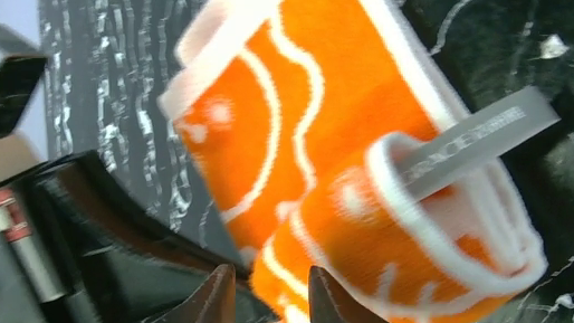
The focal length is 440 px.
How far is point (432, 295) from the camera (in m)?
0.136
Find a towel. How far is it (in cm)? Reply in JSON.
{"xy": [307, 77], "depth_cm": 18.2}
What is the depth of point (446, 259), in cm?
12.9
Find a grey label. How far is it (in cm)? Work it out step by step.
Location: (523, 114)
Opposite edges: (464, 120), (487, 161)
Size in the image = sqrt((487 - 464)**2 + (161 - 120)**2) = 47 px
Actual size ~ 1.4 cm
Depth = focal length * actual size / size in the image = 440 * 1.4 / 47 = 13.1 cm
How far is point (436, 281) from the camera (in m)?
0.133
